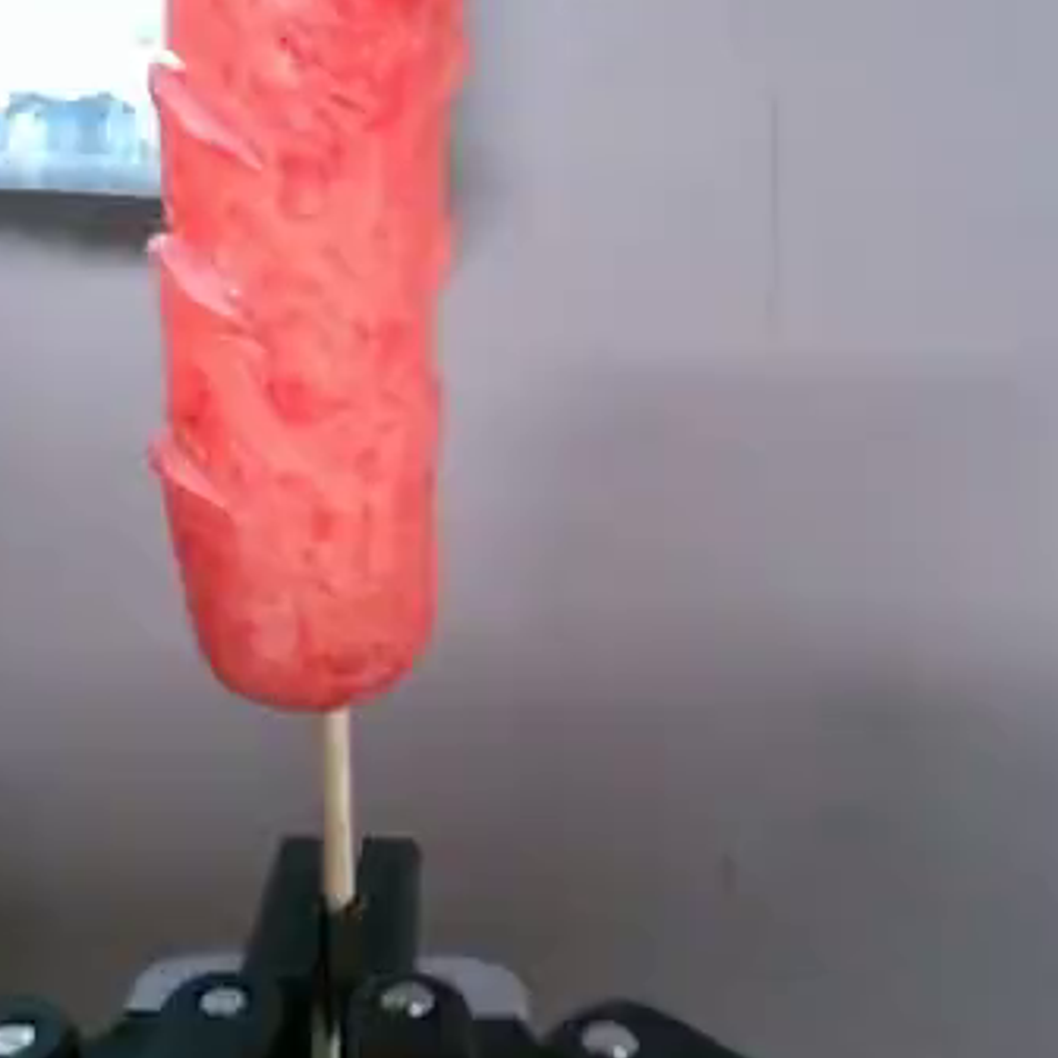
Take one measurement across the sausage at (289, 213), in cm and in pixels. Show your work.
True size ≈ 2.4 cm
Endpoints: (168, 204), (447, 226)
Apparent size = √((447 − 168)² + (226 − 204)²) = 280 px
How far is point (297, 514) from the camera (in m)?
0.11
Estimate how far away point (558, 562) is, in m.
0.31
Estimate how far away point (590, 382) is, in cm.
30.3
